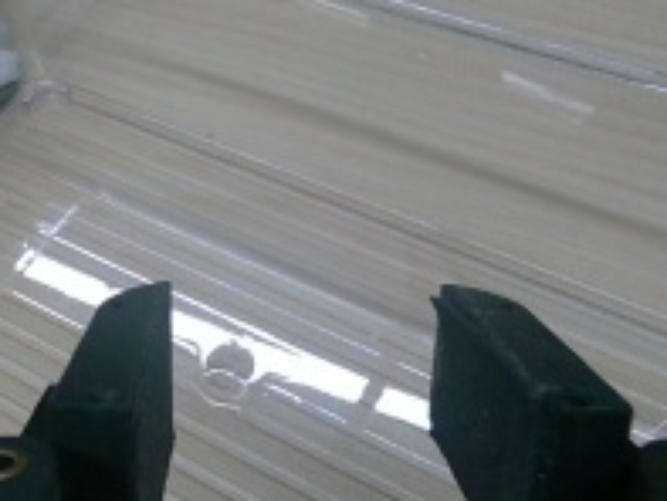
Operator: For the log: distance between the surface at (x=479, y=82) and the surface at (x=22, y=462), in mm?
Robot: 242mm
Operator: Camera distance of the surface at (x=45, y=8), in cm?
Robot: 30.1cm
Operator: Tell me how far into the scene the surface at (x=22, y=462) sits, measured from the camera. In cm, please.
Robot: 6.4cm
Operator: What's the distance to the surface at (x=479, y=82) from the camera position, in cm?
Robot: 27.8cm
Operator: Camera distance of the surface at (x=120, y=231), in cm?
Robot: 23.5cm
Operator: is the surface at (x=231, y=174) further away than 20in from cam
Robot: nope
